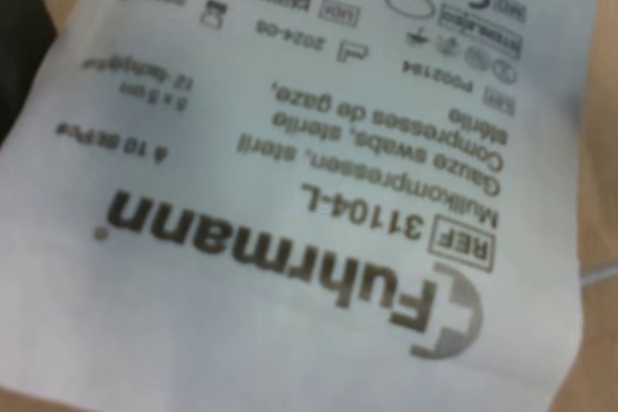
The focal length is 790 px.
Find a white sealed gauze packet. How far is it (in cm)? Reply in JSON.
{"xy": [301, 175], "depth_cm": 8.5}
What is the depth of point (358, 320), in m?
0.078
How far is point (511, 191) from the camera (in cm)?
9.0
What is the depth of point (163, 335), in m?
0.077
